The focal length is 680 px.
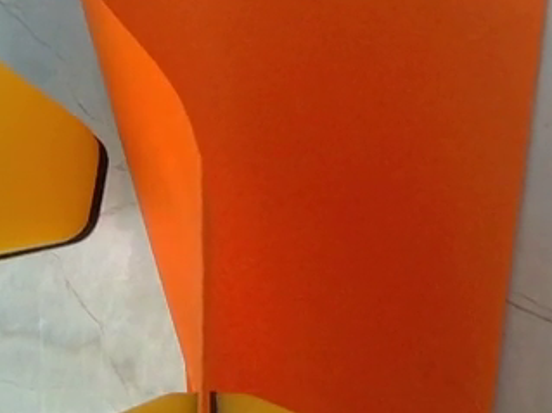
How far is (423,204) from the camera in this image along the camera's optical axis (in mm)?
100

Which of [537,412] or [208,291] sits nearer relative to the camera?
[537,412]

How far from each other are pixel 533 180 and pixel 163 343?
0.235 feet

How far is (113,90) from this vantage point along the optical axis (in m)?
0.142

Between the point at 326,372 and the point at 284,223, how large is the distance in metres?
0.024

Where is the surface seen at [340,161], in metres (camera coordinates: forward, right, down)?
(0.107, 0.010, -0.007)

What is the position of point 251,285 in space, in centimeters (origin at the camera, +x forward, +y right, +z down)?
(11.2, -0.4, 1.3)

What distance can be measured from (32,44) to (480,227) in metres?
0.121

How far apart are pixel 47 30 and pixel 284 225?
9.0 centimetres

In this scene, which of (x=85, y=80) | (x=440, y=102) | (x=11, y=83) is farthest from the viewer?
(x=85, y=80)

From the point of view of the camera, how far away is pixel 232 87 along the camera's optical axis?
11.9 cm

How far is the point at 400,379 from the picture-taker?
0.325 feet

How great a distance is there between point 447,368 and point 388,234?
0.066 ft

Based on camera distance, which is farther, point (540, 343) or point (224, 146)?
point (224, 146)

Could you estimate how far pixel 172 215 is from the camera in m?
0.126

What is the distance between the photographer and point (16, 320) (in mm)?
156

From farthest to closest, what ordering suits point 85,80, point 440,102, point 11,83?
point 85,80, point 440,102, point 11,83

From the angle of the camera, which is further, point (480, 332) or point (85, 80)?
point (85, 80)

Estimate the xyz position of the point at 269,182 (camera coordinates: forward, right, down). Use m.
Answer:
(0.113, -0.001, -0.004)

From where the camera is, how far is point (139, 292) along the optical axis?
0.439 feet

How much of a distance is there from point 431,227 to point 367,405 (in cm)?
2.7

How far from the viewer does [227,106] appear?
0.119 metres

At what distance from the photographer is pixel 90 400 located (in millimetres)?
138
